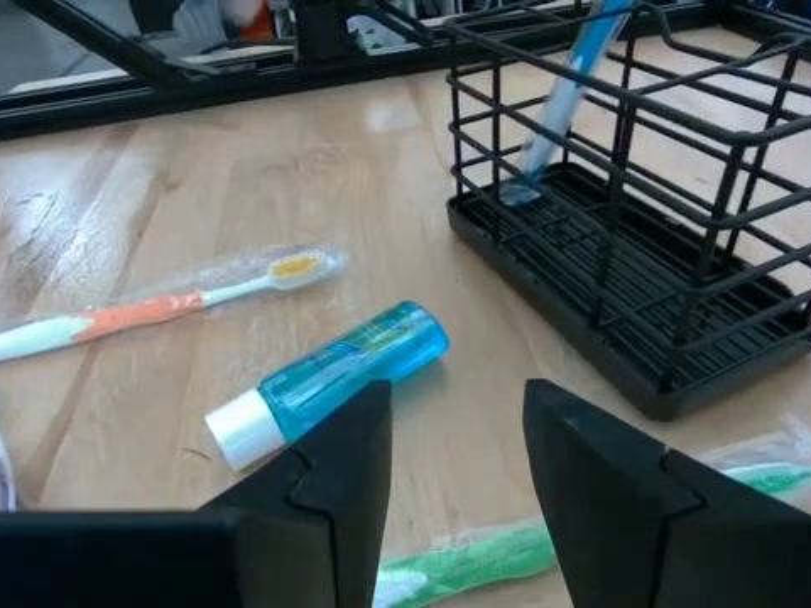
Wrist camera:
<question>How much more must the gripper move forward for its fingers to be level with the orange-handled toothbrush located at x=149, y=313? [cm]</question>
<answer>14.3 centimeters</answer>
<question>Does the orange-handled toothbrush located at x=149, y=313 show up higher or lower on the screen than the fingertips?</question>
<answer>Higher</answer>
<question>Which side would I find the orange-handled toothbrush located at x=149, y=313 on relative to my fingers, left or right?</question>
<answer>Left</answer>
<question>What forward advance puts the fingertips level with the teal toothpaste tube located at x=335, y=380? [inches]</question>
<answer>2.9 inches</answer>
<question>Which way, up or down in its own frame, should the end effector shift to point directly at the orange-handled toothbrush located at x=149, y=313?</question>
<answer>Down</answer>
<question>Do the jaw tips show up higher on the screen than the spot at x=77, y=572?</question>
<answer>Yes</answer>
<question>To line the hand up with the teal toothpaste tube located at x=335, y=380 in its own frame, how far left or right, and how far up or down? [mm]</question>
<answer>35 millimeters left, 36 millimeters down</answer>
